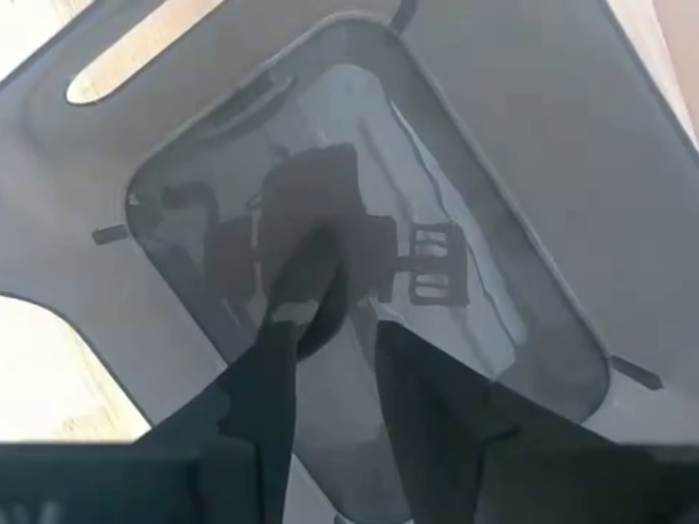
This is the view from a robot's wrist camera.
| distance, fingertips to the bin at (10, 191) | 14 centimeters |
